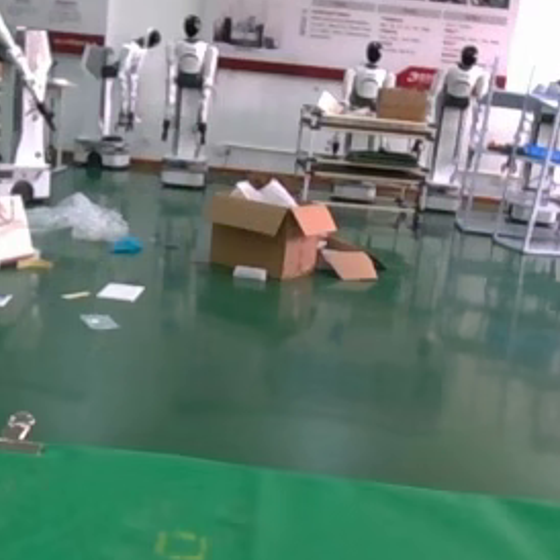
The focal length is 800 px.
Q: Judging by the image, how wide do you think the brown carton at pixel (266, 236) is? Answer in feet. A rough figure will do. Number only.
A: 1
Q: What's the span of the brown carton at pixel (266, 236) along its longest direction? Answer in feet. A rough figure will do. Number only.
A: 2
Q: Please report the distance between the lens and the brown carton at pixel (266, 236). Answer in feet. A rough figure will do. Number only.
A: 14
